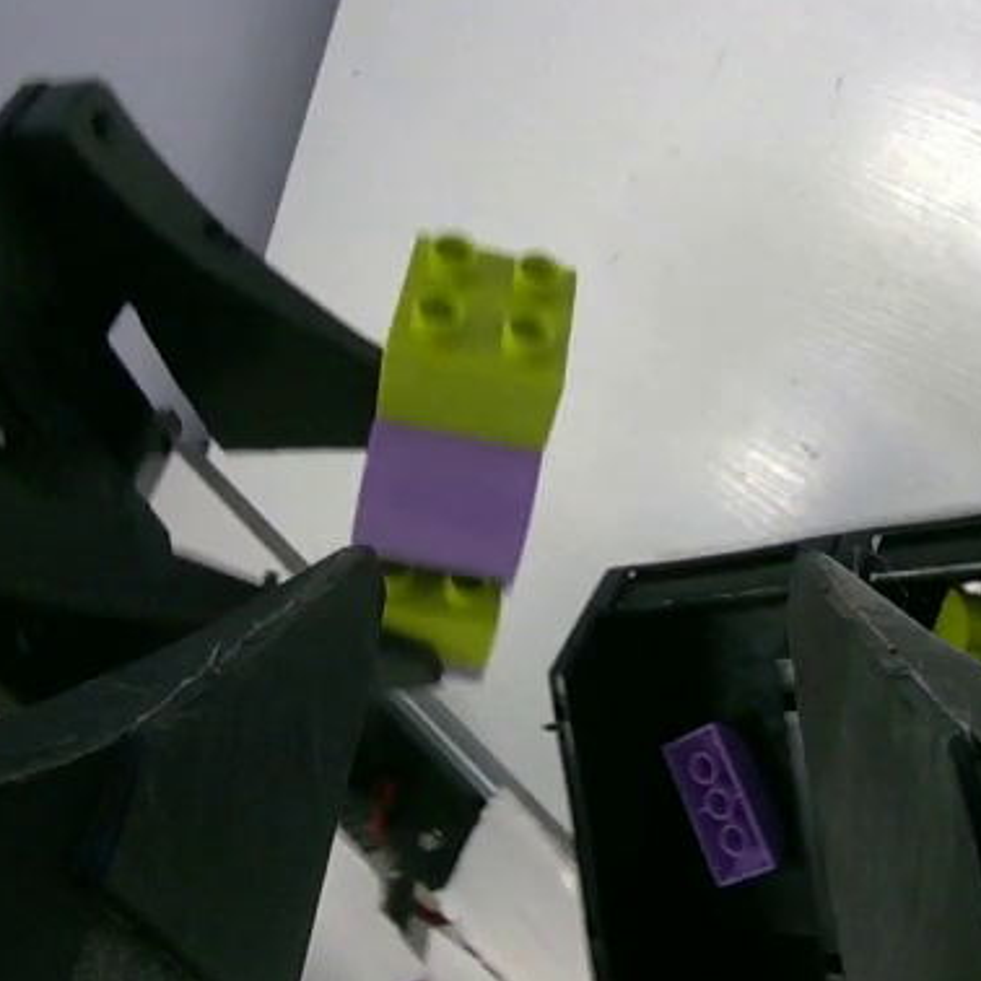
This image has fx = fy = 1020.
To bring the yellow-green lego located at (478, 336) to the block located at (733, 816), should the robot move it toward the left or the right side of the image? right
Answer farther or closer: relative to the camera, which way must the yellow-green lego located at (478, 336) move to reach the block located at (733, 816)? farther
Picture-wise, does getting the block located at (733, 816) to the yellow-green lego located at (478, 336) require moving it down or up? up
